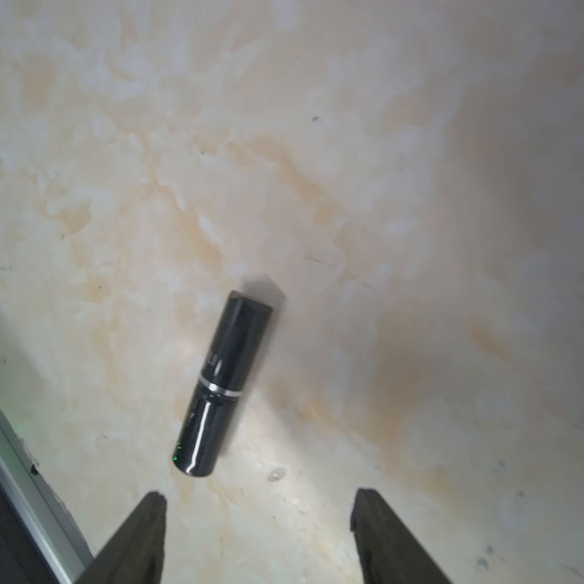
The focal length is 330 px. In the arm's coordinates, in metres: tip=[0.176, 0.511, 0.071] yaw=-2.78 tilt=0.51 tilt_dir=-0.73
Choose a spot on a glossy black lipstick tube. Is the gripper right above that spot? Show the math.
Glossy black lipstick tube: at (242, 325)
Spot straight below the gripper: (290, 431)
Gap right in the image ~ -0.017 m
Gap up in the image ~ 0.045 m
Image right, in the arm's axes = (cos(yaw), sin(yaw)) = (cos(-2.78), sin(-2.78)) = (-0.935, -0.354)
Image up, in the arm's axes = (-sin(yaw), cos(yaw)) = (0.354, -0.935)
Move = gap right * image right + gap up * image up = -0.017 * (-0.935, -0.354) + 0.045 * (0.354, -0.935) = (0.032, -0.036) m
Target = tip + move = (0.176, 0.511) + (0.032, -0.036) = (0.208, 0.475) m
Distance to move = sqrt(0.032**2 + (-0.036)**2) = 0.048 m
Lined up (within 0.02 m)? 0.048 >= 0.02, so no
